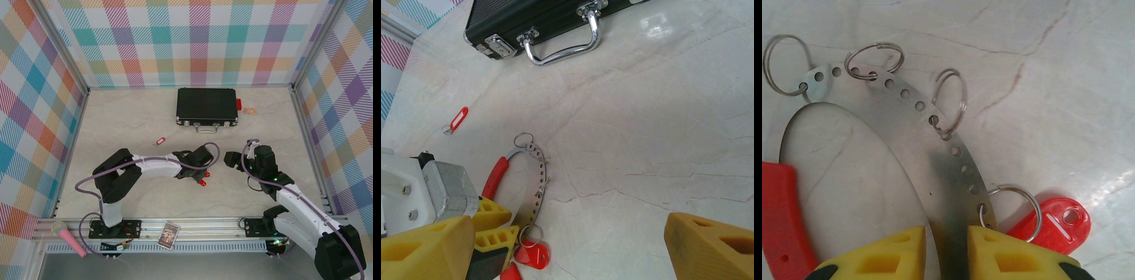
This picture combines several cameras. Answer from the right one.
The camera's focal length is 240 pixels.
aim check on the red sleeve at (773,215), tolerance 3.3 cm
No.
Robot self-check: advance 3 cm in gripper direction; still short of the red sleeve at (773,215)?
No.
